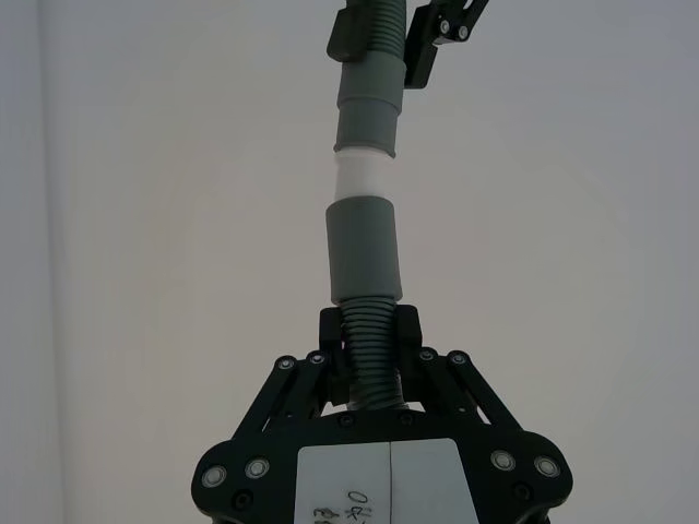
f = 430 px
farther object (the grey cuff near <363, 247> | pixel <556, 204>):
Pixel <556, 204>.
the ribs near <369, 359> z distance from camera:
0.16 m.
pixel <164, 362> vs pixel <64, 90> closest:
Pixel <64, 90>.
est. distance the grey cuff near <363, 247> to the ribs near <369, 359>:
0.04 m.
estimated depth of pixel <161, 70>:
0.45 m.
pixel <575, 38> range from camera:
0.47 m.
